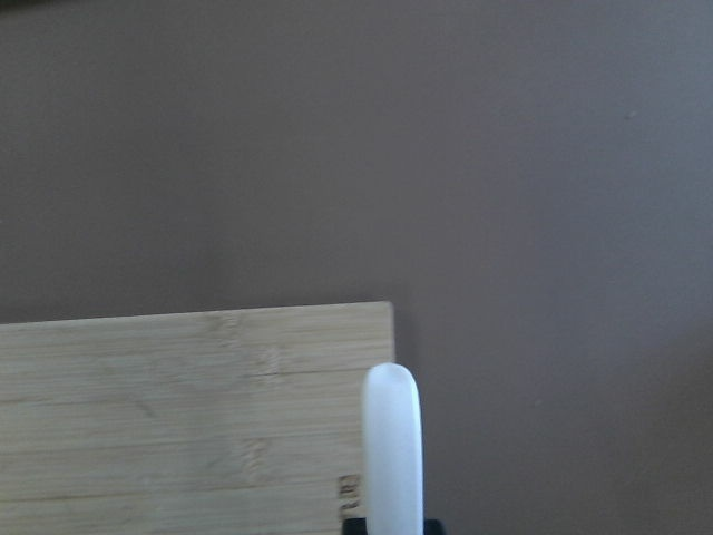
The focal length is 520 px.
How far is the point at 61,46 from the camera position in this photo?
0.309 meters

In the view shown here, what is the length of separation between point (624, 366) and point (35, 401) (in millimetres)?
314

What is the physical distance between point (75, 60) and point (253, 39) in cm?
10.7

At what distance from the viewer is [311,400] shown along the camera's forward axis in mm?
265

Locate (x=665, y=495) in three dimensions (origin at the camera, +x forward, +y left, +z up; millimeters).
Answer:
(279, -168, -123)

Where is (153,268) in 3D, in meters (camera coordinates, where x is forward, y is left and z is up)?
(0.290, 0.114, 0.001)

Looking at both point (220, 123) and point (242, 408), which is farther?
point (220, 123)

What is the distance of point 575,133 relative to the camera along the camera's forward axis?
308mm

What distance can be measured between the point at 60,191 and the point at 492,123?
0.254 meters

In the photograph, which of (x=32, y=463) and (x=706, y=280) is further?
(x=706, y=280)

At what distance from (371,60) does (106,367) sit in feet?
0.747

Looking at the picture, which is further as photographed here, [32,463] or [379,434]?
[32,463]

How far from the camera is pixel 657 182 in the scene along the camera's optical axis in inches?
11.99

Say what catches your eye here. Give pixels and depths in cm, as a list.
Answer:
- spoon (394, 446): 14.3 cm

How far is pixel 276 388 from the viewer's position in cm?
26.5

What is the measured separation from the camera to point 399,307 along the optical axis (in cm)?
29.0

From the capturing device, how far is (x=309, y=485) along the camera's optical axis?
10.17 inches

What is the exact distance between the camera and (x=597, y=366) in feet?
0.946
